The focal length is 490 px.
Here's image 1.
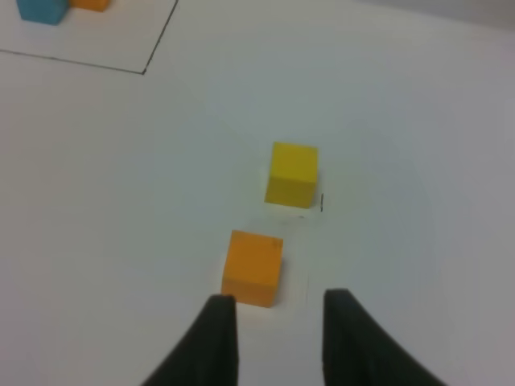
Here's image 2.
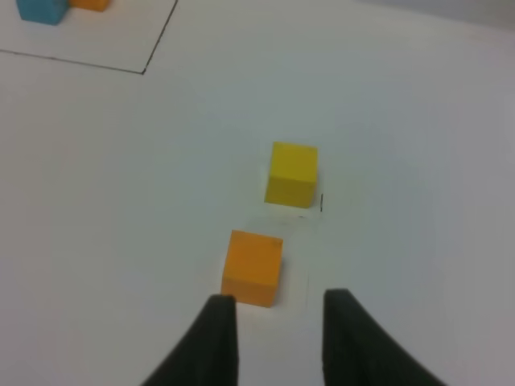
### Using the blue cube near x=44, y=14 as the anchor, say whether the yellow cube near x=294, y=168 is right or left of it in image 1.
Right.

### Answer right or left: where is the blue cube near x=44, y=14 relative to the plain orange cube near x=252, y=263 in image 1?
Left.

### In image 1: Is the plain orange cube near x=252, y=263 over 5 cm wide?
No.

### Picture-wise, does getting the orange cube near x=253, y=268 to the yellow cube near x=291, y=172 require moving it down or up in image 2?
Up.

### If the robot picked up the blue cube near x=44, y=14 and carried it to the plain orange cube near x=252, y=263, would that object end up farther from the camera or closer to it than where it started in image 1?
Closer.

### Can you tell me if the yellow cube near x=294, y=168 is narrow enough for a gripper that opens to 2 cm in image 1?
No.

